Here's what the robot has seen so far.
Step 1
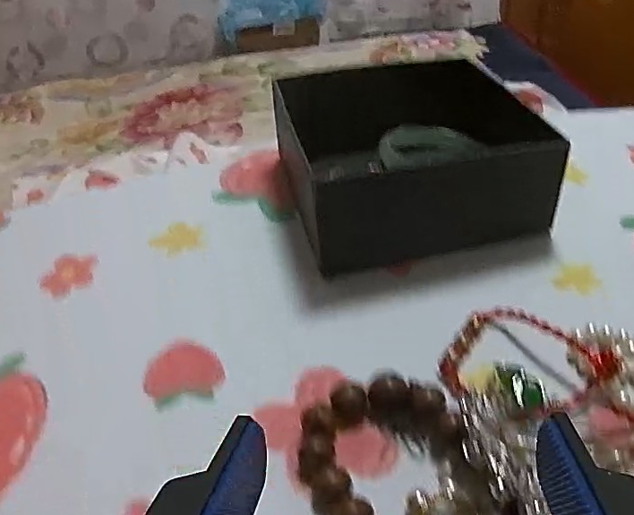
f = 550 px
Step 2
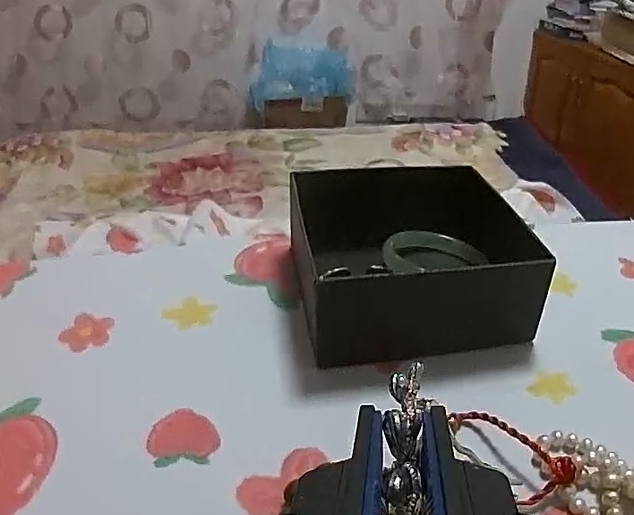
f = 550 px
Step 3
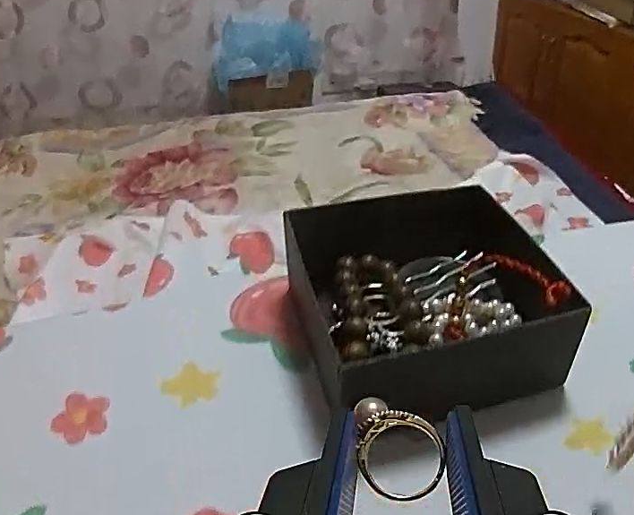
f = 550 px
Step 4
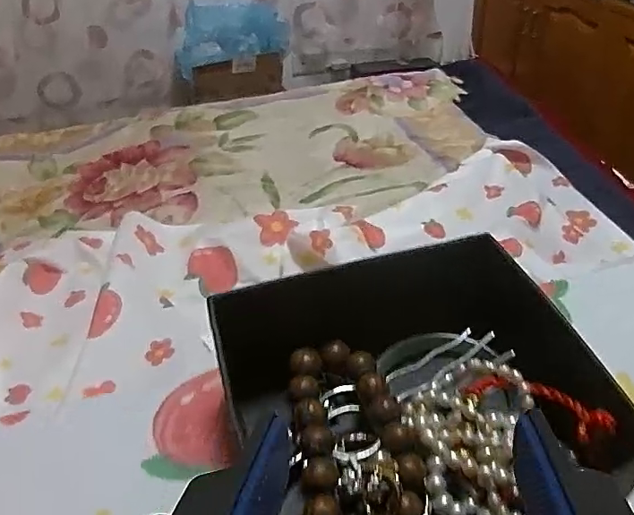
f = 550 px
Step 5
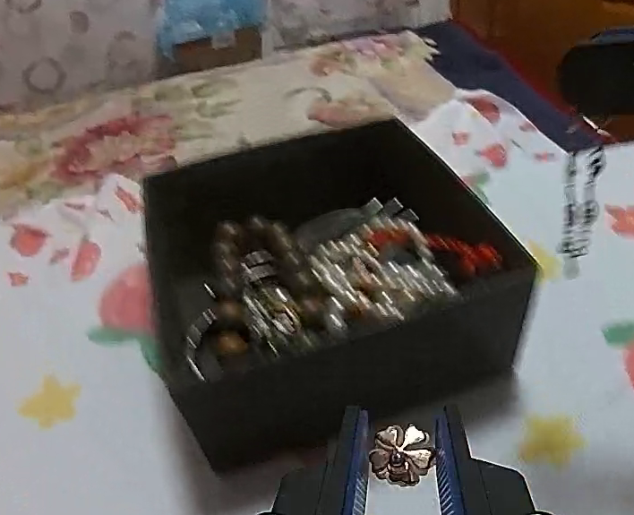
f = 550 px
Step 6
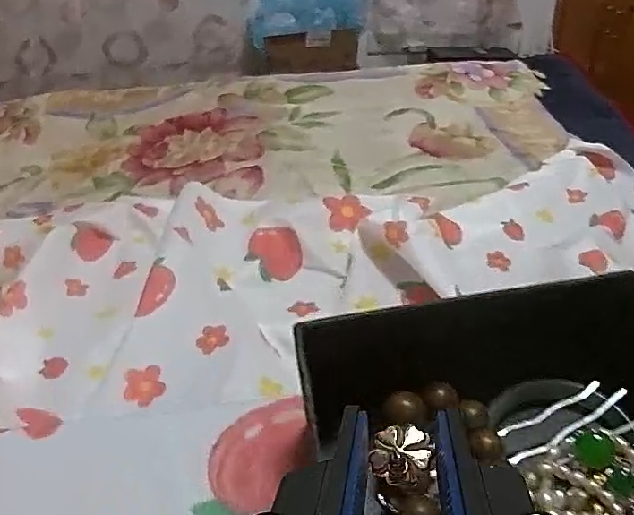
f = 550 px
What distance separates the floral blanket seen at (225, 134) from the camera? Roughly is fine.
The depth is 101 cm.
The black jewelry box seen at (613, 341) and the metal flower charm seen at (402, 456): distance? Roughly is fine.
approx 10 cm
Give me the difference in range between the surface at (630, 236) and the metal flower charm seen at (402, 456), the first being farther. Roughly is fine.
Close to 51 cm.
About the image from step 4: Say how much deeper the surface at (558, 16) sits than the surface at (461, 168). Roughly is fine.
That's about 72 cm.
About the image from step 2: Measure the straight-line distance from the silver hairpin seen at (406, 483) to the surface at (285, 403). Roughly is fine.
My estimate is 17 cm.
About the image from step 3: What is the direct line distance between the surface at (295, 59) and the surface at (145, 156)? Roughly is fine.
Approximately 91 cm.
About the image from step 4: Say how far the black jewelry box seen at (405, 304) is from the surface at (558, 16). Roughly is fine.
About 176 cm apart.
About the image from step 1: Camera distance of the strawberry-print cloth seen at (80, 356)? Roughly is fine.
24 cm, roughly.
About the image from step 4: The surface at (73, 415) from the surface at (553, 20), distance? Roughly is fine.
It's about 188 cm.
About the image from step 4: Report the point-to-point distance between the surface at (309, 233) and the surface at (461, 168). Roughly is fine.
Roughly 33 cm.
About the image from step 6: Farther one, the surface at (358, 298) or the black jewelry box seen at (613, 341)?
That's the surface at (358, 298).
